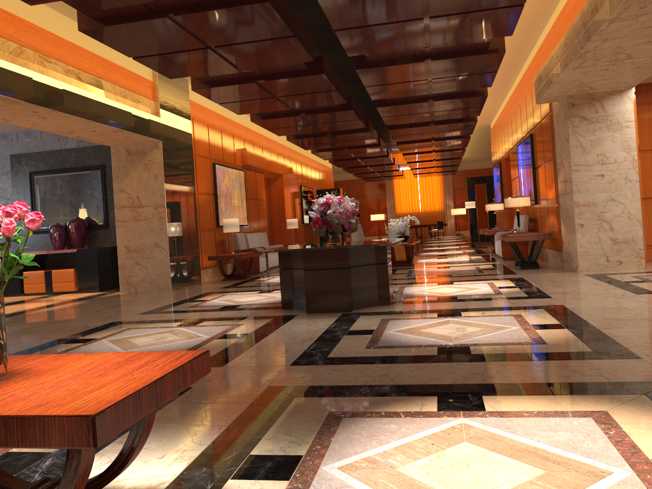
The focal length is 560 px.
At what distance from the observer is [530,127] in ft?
38.4

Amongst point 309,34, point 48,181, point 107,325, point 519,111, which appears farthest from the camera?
point 519,111

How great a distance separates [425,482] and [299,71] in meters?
7.37

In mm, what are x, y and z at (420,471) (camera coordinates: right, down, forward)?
(363, 958, 2165)

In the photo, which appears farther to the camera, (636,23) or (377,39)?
(377,39)

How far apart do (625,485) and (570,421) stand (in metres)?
0.63

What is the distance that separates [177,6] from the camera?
5.91m

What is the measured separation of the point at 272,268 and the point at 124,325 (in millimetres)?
8094

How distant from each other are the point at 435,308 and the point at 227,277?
643 cm

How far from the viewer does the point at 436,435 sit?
98.9 inches

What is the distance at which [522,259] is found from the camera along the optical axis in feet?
32.2

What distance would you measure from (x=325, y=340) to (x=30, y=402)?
337 centimetres

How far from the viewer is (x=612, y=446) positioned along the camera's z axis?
2.27m

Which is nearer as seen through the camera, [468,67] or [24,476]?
[24,476]

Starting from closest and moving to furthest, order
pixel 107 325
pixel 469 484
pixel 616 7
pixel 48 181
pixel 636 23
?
pixel 469 484
pixel 616 7
pixel 636 23
pixel 107 325
pixel 48 181

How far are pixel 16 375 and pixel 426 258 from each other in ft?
41.9

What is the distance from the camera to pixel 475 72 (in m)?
9.10

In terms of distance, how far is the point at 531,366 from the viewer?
11.6 ft

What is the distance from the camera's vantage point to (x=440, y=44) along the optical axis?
7829 mm

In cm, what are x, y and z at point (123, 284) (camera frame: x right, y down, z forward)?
(-377, 117, 1048)

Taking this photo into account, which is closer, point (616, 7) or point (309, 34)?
point (616, 7)

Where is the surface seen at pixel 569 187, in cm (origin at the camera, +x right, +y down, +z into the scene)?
(383, -54, 887)

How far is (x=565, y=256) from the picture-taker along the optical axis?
9.52 meters
